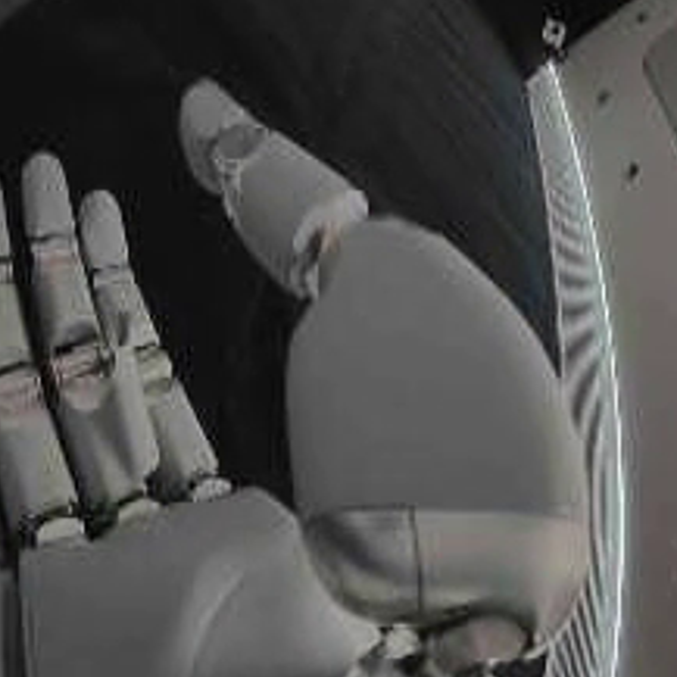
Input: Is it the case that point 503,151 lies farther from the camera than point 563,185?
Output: No.
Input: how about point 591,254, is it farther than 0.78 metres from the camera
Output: Yes.
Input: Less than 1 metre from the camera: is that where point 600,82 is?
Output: No.
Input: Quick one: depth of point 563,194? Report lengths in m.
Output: 2.16
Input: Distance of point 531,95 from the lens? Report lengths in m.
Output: 2.52
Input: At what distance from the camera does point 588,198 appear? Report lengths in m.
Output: 2.02
